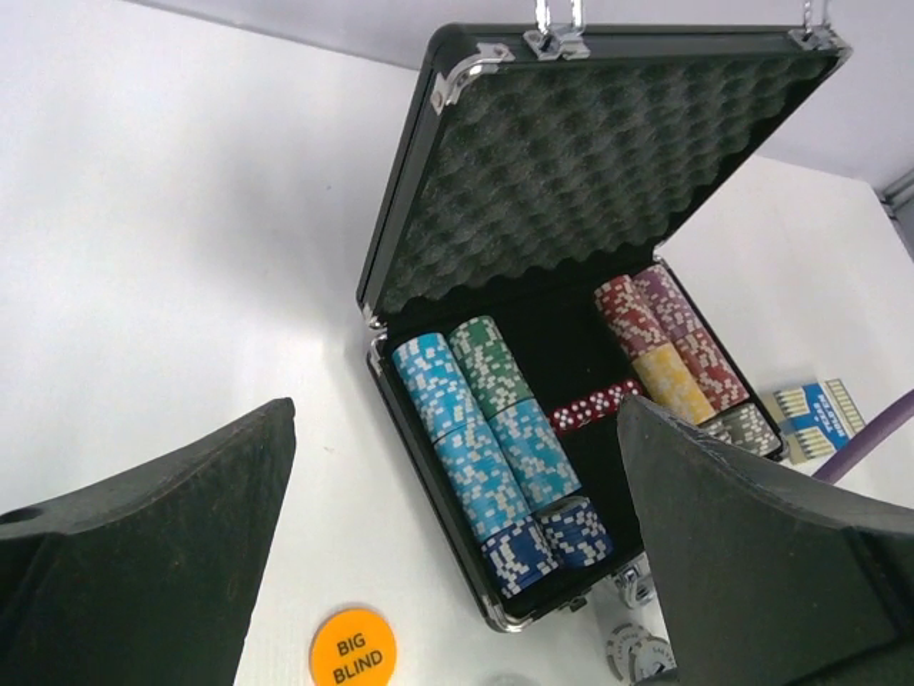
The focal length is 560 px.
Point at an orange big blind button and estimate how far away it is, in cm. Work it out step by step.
Pixel: (353, 650)
Opposite edges: (310, 645), (396, 645)
Span in pixels = 396 - 310 = 86 px
True span ≈ 4.9 cm
Depth = focal length · true span / span in pixels = 560 · 4.9 / 86 = 31.9 cm
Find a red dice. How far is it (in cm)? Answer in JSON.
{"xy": [599, 408], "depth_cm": 42.2}
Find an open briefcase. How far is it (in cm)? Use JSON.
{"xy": [600, 172], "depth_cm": 36.2}
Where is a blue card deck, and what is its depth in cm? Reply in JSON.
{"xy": [814, 420], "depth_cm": 50.2}
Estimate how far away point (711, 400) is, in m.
0.453
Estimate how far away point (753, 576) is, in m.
0.082
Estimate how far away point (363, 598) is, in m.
0.335
